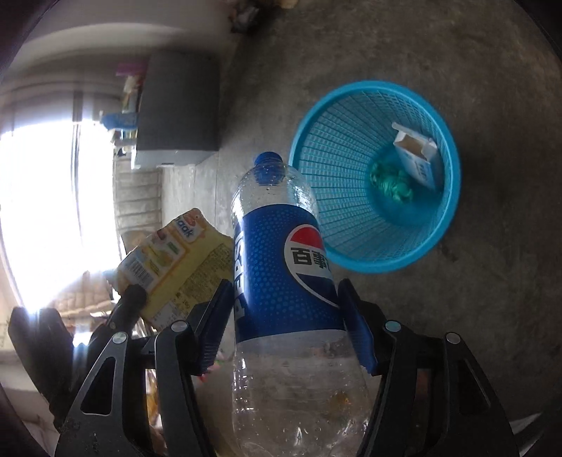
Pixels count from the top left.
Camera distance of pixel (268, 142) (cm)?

Looks like 66.0 centimeters.

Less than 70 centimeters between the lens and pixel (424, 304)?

yes

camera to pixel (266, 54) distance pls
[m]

It's 0.605 meters away.

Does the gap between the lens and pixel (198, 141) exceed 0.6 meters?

yes

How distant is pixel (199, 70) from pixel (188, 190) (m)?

They're about 0.763 meters apart.

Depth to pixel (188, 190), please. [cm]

Around 129.5 centimeters.

